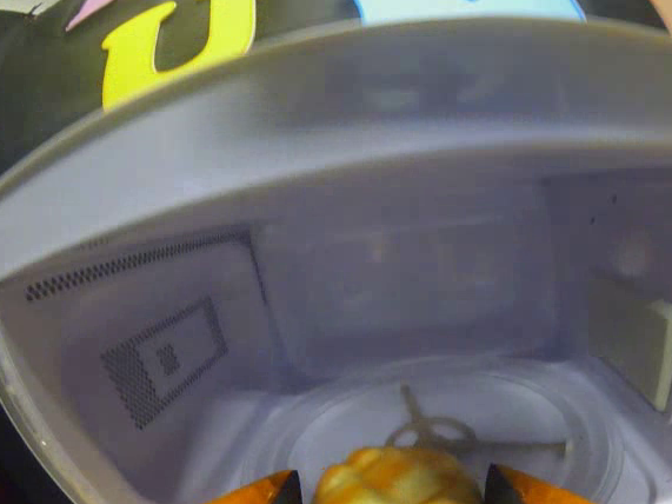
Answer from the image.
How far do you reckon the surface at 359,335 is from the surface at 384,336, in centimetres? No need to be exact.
2 centimetres

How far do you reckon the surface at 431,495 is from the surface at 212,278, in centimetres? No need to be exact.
21 centimetres

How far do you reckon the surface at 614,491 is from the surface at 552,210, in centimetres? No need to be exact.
24 centimetres

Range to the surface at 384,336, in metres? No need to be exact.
0.33 metres

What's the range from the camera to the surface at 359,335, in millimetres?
335 millimetres

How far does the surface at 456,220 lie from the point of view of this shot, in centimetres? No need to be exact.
30 centimetres

